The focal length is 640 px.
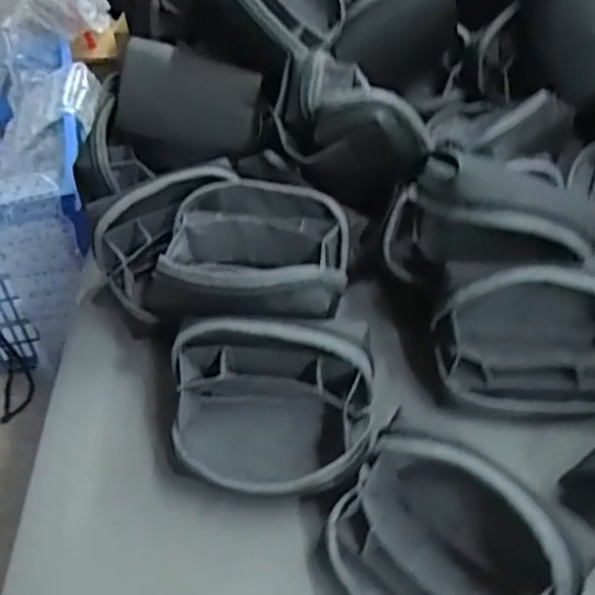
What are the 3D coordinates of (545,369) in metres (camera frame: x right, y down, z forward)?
(0.219, 0.067, 0.578)

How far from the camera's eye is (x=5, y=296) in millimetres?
1744

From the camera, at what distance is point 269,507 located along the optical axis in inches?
20.79

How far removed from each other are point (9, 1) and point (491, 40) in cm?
215.5

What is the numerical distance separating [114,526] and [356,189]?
0.403 meters

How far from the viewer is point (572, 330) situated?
597mm

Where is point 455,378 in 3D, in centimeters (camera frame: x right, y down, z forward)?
(14.1, 7.6, 58.2)

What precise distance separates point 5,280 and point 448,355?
4.736 ft

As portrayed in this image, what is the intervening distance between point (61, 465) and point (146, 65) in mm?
471

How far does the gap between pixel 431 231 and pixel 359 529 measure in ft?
0.880

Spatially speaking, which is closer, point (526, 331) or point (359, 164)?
point (526, 331)

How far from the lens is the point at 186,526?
1.728 ft

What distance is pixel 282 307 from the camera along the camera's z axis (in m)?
0.543

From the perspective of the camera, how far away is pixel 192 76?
2.587ft

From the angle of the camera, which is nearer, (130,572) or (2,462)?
(130,572)

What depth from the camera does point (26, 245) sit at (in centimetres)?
159.5

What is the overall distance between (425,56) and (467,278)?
20.17 inches

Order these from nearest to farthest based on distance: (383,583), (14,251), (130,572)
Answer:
(383,583), (130,572), (14,251)

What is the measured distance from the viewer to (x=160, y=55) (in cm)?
80.5

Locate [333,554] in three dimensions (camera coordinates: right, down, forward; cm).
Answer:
(2.7, 19.5, 46.3)

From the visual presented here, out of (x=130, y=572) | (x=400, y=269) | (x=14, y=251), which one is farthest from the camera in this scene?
(x=14, y=251)

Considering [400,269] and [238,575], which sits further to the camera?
[400,269]

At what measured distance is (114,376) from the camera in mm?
660
